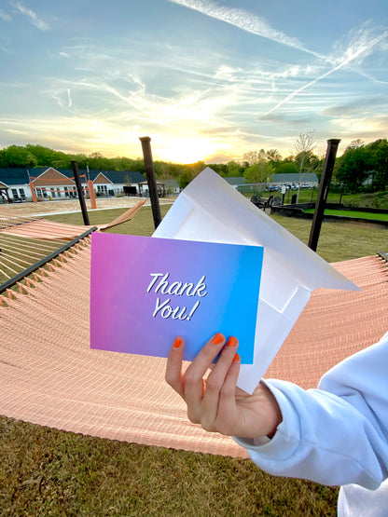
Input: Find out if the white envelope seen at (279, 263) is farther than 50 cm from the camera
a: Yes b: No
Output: b: No
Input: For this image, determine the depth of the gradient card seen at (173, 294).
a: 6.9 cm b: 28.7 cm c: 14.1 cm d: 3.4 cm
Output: b: 28.7 cm
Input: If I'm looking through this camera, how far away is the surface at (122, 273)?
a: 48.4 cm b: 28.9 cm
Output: b: 28.9 cm
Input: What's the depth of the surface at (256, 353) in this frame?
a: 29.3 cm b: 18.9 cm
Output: a: 29.3 cm
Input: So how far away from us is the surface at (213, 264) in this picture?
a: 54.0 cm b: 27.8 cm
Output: b: 27.8 cm
